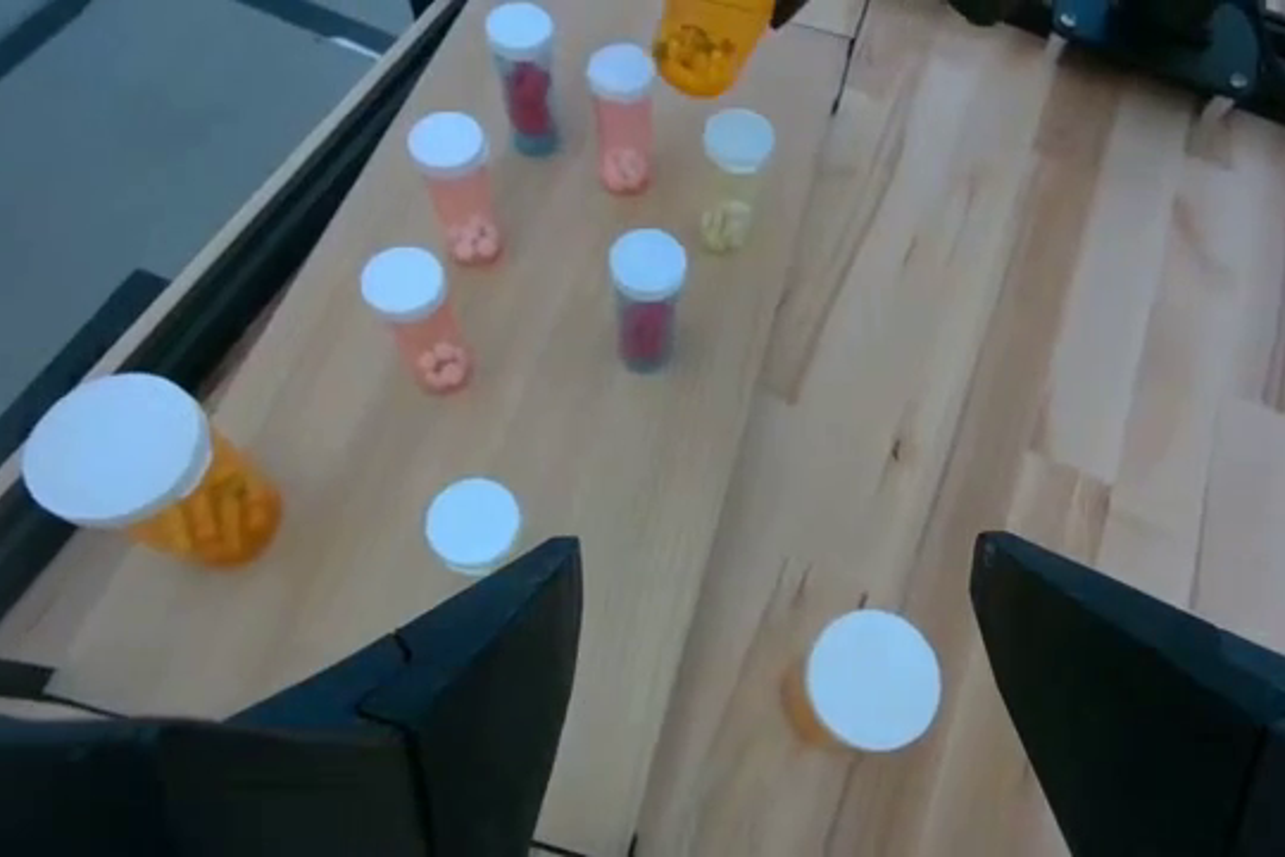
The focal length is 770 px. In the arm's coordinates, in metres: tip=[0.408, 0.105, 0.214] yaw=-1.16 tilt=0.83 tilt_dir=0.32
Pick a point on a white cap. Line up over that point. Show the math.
White cap: pixel (120, 441)
Going straight down, the gripper lands at: (678, 740)
Gap right in the picture: about -0.167 m
Gap up in the picture: about 0.064 m
Picture right, in the arm's axes = (cos(yaw), sin(yaw)) = (cos(-1.16), sin(-1.16)) = (0.399, -0.917)
Picture up, in the arm's axes = (-sin(yaw), cos(yaw)) = (0.917, 0.399)
Move = gap right * picture right + gap up * picture up = -0.167 * (0.399, -0.917) + 0.064 * (0.917, 0.399) = (-0.008, 0.179) m
Goal = tip + move = (0.408, 0.105) + (-0.008, 0.179) = (0.400, 0.284) m
Distance to move = sqrt((-0.008)^2 + 0.179^2) = 0.179 m
Lined up before the move (within 0.02 m)? 0.179 >= 0.02, so no
